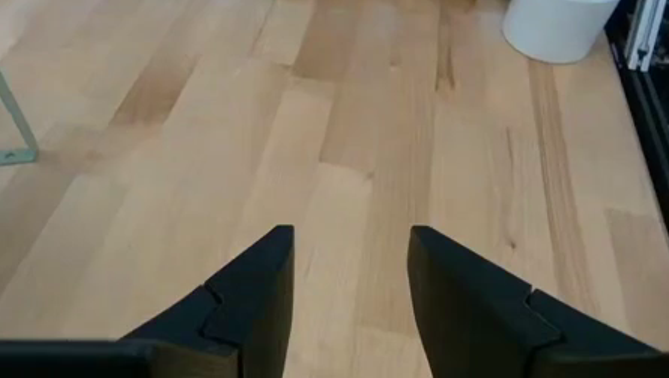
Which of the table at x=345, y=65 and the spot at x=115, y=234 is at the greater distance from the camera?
The table at x=345, y=65
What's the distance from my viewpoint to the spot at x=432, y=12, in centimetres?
57.4 cm
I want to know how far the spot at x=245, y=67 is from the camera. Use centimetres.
48.6 cm
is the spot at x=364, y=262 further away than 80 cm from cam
No
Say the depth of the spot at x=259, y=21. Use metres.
0.533 m
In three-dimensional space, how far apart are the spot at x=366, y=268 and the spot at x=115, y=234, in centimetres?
19.2 cm
